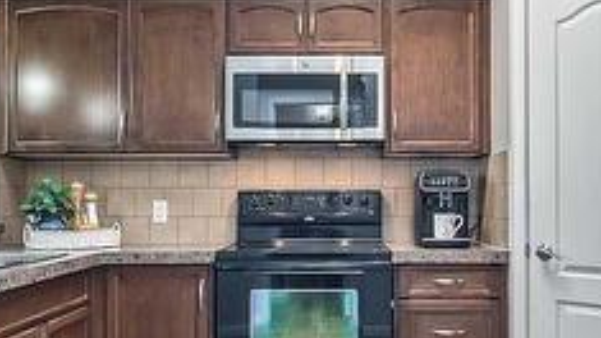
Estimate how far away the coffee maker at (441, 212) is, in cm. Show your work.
Opposite edges: (445, 168), (445, 247)
Real size ≈ 36.7 cm
Size in the image = 247 - 168 = 79 px
Focal length ≈ 720 px
Depth = focal length * real size / size in the image = 720 * 36.7 / 79 = 334.5 cm
